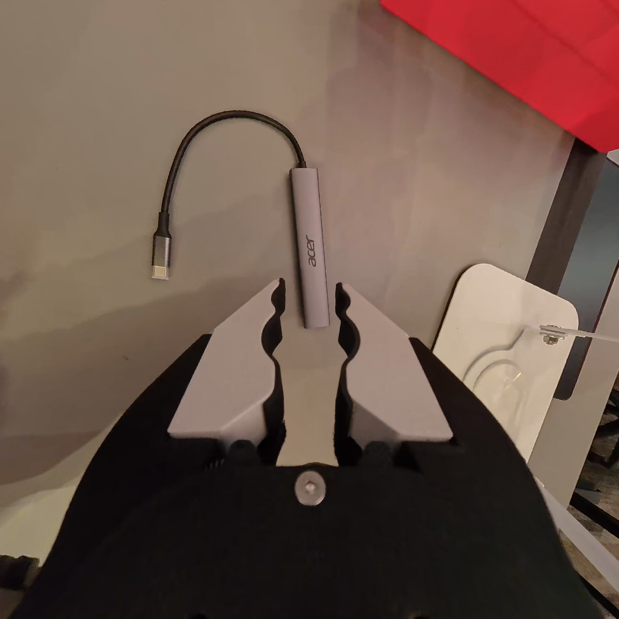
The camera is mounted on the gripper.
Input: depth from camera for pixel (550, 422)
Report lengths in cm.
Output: 29.6 cm
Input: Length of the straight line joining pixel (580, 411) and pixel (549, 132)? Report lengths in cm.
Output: 30.9 cm
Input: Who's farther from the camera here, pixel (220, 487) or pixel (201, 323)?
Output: pixel (201, 323)
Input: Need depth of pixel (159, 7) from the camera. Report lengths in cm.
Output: 16.7 cm
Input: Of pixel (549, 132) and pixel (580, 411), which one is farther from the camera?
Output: pixel (580, 411)
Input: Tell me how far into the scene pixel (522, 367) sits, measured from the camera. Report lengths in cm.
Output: 26.6 cm
